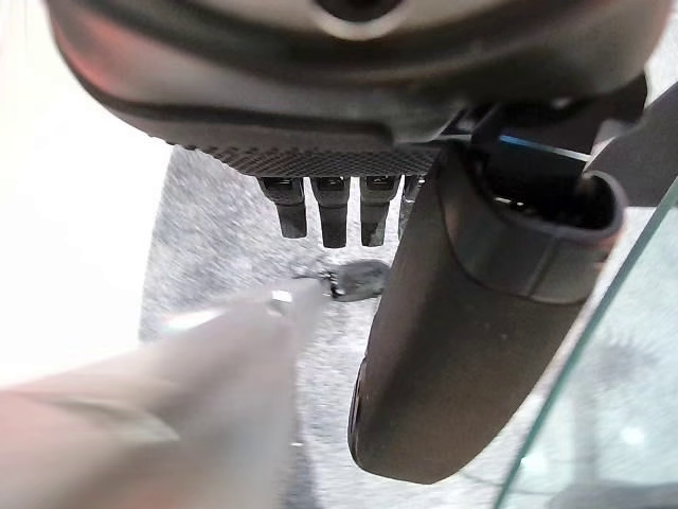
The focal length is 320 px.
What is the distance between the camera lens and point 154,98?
1.96 inches

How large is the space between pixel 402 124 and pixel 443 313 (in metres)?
0.035

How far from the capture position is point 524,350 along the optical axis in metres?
0.061

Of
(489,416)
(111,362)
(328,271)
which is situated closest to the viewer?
(489,416)

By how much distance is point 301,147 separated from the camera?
0.066m

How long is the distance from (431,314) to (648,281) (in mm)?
250

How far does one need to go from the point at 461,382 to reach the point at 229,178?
619 millimetres

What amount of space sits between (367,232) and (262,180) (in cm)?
7.8

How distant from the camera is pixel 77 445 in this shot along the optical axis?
103mm

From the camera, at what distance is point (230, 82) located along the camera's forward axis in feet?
0.153

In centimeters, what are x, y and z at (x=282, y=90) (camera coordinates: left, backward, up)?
(1.1, -4.8, 2.7)

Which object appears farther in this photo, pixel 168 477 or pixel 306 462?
pixel 306 462

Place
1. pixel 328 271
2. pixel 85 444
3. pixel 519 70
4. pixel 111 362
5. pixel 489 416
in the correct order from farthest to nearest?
1. pixel 328 271
2. pixel 111 362
3. pixel 85 444
4. pixel 489 416
5. pixel 519 70

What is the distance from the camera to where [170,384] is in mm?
153

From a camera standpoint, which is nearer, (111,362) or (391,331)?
(391,331)

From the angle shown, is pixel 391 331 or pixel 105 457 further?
pixel 105 457

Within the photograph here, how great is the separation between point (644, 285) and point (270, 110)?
27.9 centimetres

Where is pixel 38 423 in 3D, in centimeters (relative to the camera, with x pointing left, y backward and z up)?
(10.4, -10.3, -5.1)

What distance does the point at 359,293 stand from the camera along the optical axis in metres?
0.559

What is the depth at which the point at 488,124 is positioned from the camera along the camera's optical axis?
53mm

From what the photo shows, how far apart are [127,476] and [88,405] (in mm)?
32

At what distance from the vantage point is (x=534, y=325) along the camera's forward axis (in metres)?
0.057

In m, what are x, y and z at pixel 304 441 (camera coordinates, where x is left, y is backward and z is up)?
(0.087, -0.578, -0.312)
